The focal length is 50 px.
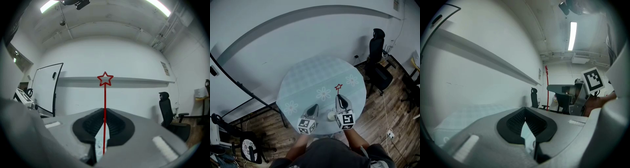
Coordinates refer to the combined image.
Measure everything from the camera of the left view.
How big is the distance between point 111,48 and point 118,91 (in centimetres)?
104.2

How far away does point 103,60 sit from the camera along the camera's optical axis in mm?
958

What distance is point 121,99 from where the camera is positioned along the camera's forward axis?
910 millimetres

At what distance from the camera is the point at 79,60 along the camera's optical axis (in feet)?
3.09

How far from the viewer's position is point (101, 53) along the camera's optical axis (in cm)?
102.2

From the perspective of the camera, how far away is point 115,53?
1044 mm

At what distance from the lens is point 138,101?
0.90m

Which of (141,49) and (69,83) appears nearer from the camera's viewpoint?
(69,83)

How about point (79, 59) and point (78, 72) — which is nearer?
point (78, 72)

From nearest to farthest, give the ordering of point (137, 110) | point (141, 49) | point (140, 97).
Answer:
point (137, 110) < point (140, 97) < point (141, 49)

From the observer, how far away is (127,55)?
1.05 m

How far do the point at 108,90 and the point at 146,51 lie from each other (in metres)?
1.81

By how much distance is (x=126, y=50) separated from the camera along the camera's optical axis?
111.0 centimetres

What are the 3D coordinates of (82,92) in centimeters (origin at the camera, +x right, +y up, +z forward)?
(-45.4, -18.6, 90.7)

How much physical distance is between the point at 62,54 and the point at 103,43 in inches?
47.16

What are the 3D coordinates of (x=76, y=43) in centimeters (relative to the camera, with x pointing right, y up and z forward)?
(-90.0, 125.3, 116.7)

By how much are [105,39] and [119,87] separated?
4.917 feet

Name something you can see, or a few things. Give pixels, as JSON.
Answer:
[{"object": "star stick", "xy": [105, 108]}]
